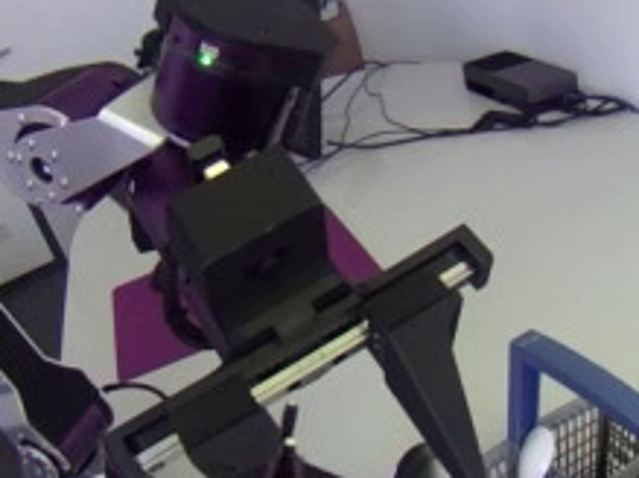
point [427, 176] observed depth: 102.5 cm
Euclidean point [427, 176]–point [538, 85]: 29.5 cm
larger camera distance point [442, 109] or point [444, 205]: Point [442, 109]
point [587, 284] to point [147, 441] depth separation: 46.8 cm
